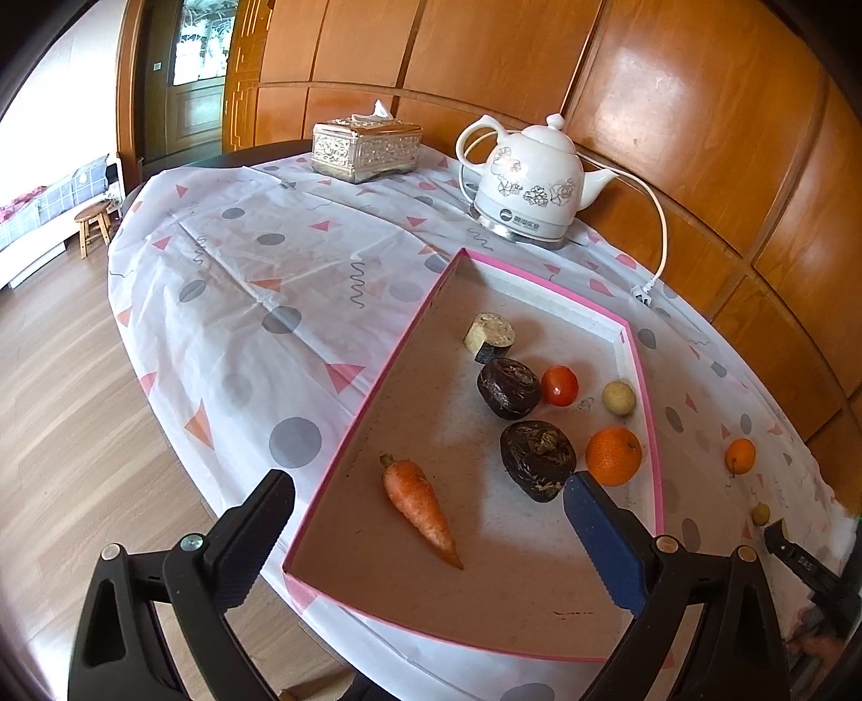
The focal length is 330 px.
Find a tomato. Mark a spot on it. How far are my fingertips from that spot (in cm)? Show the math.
Where the fingertips would meet: pixel (427, 462), depth ~ 13.1 cm
Tomato: pixel (558, 380), depth ~ 21.3 cm
Forward = object depth - fingertip depth = 21.3 - 13.1 = 8.2 cm
Right of the fingertips ~ 8.8 cm
Down from the fingertips ~ -3.1 cm
Distance = sqrt(forward**2 + right**2 + down**2) = sqrt(8.2**2 + 8.8**2 + (-3.1)**2) = 12.4 cm
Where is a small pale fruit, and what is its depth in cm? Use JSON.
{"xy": [618, 398], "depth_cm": 22.6}
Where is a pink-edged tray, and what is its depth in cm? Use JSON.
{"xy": [528, 595], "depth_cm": 13.7}
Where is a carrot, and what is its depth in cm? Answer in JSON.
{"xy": [411, 495], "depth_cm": 14.4}
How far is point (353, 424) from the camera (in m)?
0.150
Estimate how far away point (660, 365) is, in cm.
30.7
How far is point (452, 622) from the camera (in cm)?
12.3
